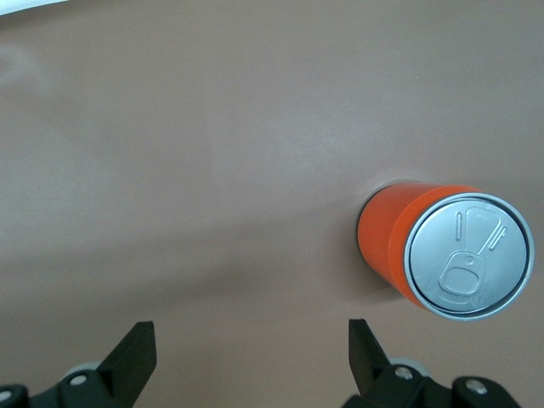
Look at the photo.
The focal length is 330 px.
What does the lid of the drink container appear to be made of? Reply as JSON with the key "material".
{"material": "metal"}
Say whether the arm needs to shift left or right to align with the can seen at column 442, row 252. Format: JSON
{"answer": "right"}
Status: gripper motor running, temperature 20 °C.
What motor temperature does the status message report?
20 °C
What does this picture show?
An orange can with a silver pull-tab top stands on a plain greyish-beige surface, with two black gripper fingers at the bottom edge.
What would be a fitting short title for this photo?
Orange can near a gripper
